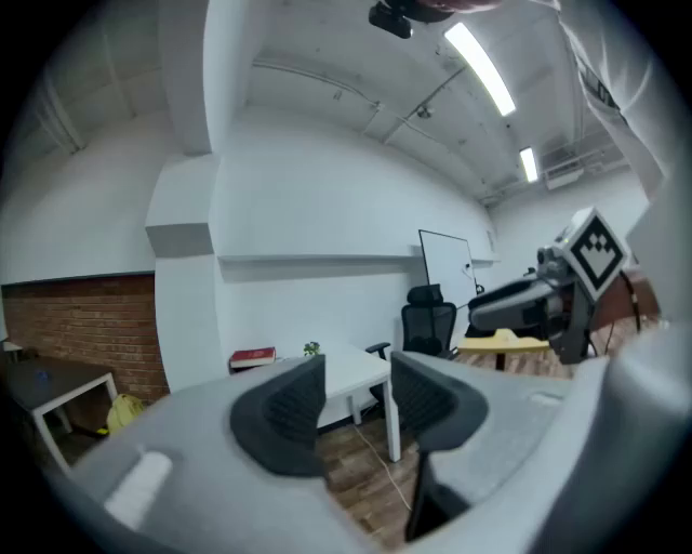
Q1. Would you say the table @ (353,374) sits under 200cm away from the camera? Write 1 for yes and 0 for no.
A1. 1

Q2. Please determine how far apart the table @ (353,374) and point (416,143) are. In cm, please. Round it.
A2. ~257cm

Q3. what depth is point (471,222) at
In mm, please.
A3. Its depth is about 2536mm.

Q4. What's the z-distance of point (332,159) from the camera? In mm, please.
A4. It's about 1300mm away.

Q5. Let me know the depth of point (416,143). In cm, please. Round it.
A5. I'd estimate 171cm.

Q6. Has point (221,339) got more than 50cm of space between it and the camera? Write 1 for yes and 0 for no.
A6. 1

